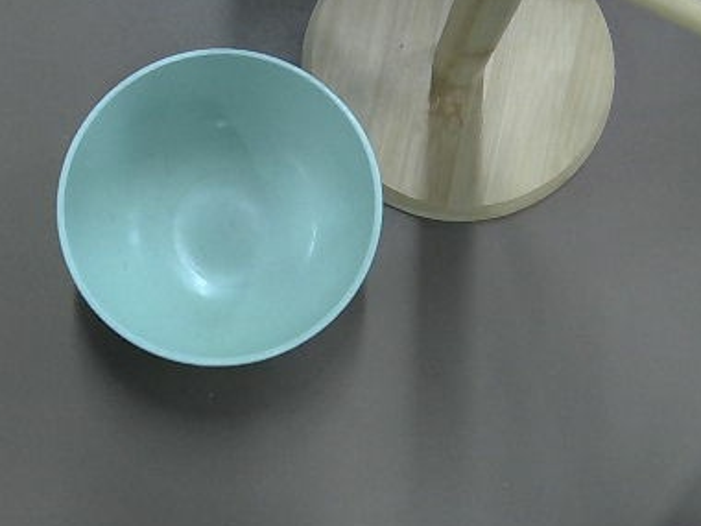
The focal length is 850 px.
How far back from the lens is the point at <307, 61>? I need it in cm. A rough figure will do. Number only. 41
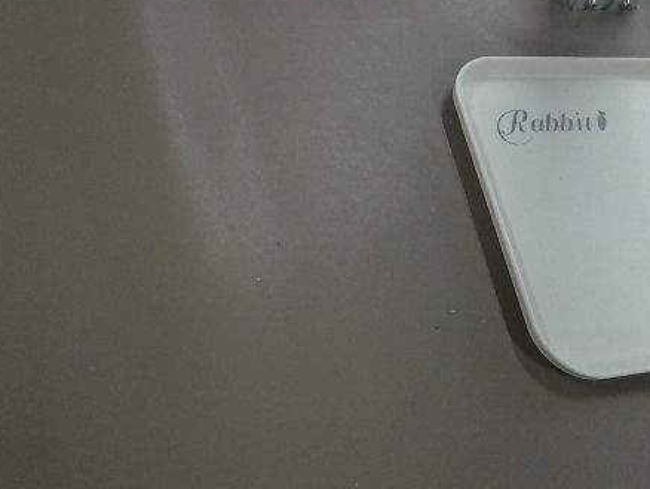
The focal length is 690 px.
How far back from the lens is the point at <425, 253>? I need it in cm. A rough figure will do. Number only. 40
